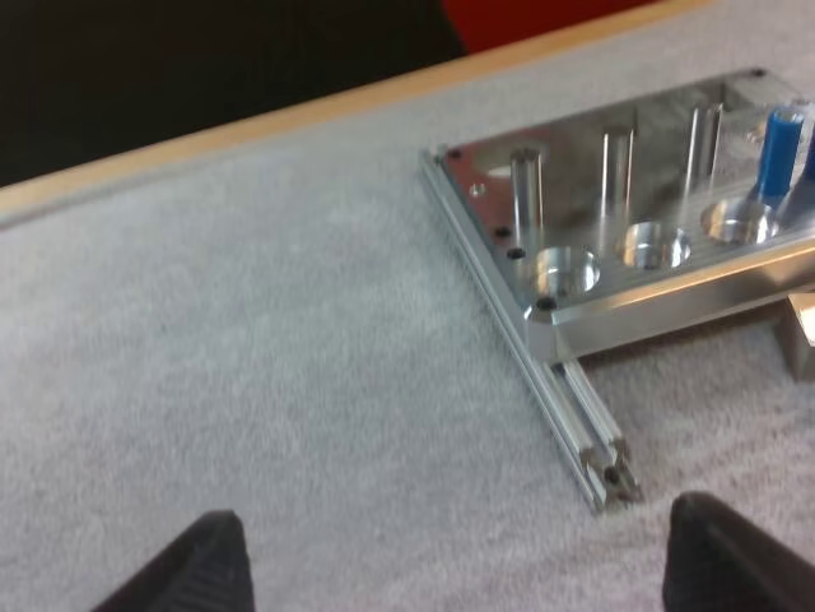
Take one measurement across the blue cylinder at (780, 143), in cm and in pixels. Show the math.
Actual size ≈ 4.9 cm
Edges: (770, 196), (788, 108)
Size in pixels = sqrt((788 - 770)^2 + (196 - 108)^2) = 90 px
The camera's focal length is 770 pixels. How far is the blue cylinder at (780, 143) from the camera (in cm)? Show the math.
Depth = focal length * actual size / size in pixels = 770 * 4.9 / 90 = 41.9 cm
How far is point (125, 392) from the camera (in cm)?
47.8
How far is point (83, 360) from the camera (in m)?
0.505
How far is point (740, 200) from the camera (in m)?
0.442
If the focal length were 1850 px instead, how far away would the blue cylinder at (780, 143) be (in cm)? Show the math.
Depth = focal length * actual size / size in pixels = 1850 * 4.9 / 90 = 100.7 cm
